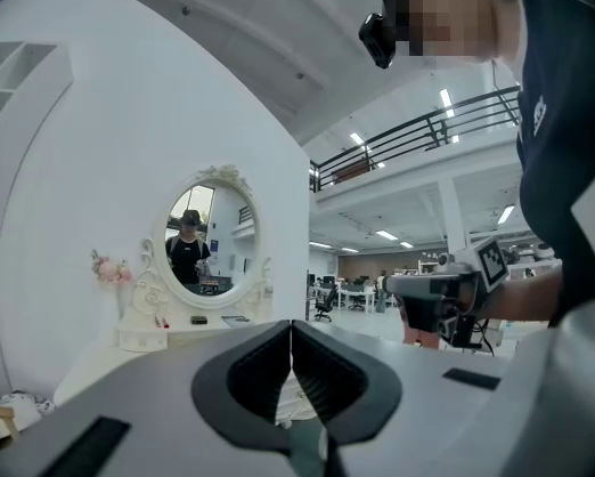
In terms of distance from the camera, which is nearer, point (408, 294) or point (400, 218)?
point (408, 294)

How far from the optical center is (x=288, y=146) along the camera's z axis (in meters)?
1.22

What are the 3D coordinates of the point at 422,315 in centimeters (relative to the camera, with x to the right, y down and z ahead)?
(19.3, 11.9, 22.2)

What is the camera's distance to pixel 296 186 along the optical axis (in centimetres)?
121.2

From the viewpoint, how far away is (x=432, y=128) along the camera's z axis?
85.19 inches

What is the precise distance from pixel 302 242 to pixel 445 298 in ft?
3.28

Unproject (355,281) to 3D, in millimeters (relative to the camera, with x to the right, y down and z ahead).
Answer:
(1752, 1299, 5039)

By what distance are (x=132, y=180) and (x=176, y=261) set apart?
40.6cm

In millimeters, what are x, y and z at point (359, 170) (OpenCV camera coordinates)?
(1280, -1389, 3305)

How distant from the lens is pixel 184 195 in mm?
695

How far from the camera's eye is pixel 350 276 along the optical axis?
521.5cm

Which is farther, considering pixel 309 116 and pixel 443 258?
pixel 309 116

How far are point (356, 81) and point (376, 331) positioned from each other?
5825 mm

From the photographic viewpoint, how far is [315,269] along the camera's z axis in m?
4.76

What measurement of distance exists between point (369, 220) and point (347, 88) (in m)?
3.36

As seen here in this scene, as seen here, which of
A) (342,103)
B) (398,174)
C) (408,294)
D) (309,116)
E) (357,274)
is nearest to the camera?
(408,294)

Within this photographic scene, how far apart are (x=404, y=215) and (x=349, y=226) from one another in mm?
1385

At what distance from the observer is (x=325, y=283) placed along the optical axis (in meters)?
4.80

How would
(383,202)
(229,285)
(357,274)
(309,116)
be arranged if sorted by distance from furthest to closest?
1. (357,274)
2. (309,116)
3. (383,202)
4. (229,285)

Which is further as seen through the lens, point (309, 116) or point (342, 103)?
point (309, 116)

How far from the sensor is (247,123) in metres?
0.97

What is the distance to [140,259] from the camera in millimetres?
538

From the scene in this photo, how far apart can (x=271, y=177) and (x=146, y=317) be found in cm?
99.0
